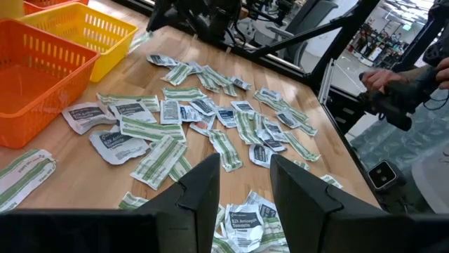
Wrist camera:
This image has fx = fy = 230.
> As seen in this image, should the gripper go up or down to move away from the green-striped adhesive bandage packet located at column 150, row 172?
up
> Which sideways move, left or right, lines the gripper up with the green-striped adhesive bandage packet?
left
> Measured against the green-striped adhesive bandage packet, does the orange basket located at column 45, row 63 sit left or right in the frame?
left
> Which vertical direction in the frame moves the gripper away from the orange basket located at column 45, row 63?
down
